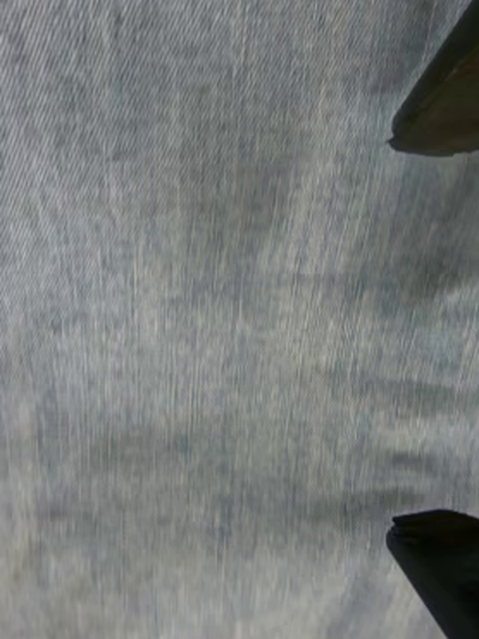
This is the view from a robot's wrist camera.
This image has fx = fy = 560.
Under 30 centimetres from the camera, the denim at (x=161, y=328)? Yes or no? yes
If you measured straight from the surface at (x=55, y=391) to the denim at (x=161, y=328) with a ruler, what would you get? 3.4 centimetres
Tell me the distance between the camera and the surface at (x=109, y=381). 15.2 centimetres
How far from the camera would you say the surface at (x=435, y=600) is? 7.2 centimetres
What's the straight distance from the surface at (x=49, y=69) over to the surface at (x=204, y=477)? 12.0 centimetres
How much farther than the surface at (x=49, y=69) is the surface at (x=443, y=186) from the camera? 3.3 centimetres
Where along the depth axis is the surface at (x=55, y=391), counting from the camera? 15.0 centimetres
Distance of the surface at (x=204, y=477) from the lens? 17.2 centimetres
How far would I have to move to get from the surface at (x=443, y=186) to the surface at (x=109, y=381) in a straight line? 10.5 centimetres
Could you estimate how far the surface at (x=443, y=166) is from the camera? 15.1 centimetres
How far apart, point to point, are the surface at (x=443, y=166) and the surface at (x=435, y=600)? 11.4 centimetres
